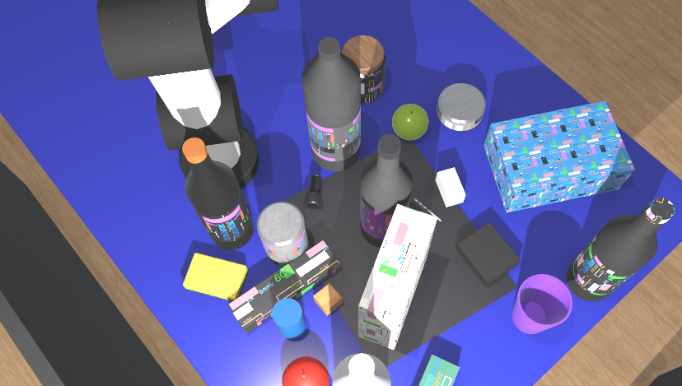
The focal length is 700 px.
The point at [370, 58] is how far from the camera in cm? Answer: approximately 120.2 centimeters
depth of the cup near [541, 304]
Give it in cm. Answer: approximately 111.9 centimeters
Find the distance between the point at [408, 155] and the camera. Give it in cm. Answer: approximately 124.5 centimeters
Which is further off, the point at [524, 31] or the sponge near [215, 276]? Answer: the point at [524, 31]
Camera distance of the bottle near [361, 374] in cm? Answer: approximately 79.7 centimeters
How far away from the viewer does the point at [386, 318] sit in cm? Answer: approximately 94.0 centimeters
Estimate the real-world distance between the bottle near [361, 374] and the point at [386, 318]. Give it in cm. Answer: approximately 15.3 centimeters
